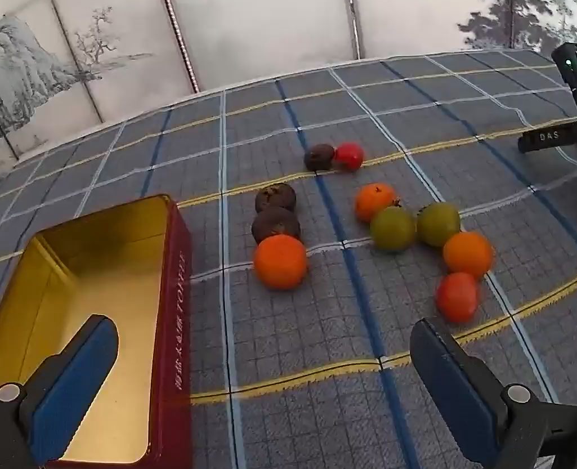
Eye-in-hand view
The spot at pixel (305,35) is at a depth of 86.0 cm.
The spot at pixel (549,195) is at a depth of 27.8 cm.
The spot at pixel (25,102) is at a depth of 100.6 cm.
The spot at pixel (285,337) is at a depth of 23.3 cm.
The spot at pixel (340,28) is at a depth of 85.1 cm.
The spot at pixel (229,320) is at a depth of 25.2 cm.
